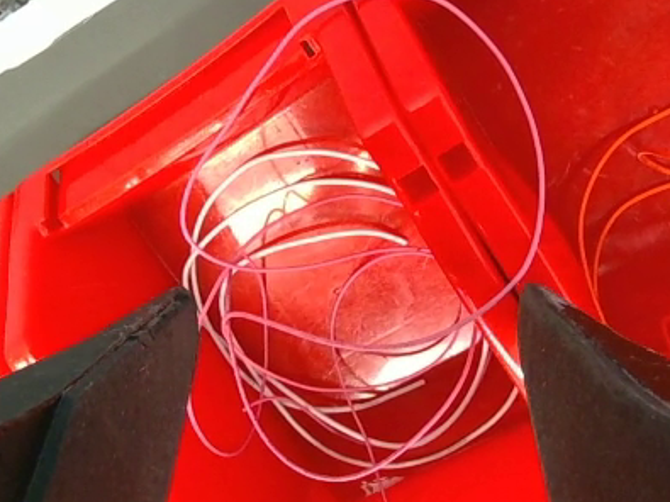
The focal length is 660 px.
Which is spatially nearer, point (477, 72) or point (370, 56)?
point (370, 56)

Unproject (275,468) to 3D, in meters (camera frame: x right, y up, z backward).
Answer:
(-0.021, -0.076, -0.236)

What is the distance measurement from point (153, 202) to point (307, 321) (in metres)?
0.07

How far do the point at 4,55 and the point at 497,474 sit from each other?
234 mm

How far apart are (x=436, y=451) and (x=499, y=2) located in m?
0.16

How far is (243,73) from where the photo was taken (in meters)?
0.18

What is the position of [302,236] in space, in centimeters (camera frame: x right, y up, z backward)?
(-1.1, 0.5, -23.3)

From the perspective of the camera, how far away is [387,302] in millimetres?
237

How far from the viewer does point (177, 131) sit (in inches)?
7.40

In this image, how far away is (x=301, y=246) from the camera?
0.23 m

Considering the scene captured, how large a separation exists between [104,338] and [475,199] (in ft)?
0.26

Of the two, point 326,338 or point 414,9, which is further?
point 326,338

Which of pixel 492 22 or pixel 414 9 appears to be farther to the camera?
pixel 492 22

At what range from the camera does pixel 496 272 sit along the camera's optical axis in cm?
15.1

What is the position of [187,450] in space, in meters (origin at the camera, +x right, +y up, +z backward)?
(-0.044, -0.060, -0.203)

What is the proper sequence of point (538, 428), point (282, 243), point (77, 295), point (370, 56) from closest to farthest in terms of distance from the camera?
point (538, 428), point (370, 56), point (77, 295), point (282, 243)

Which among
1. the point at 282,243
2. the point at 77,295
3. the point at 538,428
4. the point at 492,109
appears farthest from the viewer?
the point at 282,243

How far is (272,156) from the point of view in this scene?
0.22 meters

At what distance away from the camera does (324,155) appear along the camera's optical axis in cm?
22.2

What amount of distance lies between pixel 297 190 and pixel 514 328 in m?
0.10

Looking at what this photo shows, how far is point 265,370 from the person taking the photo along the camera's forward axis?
246 mm

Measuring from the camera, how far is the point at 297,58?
17.3 cm
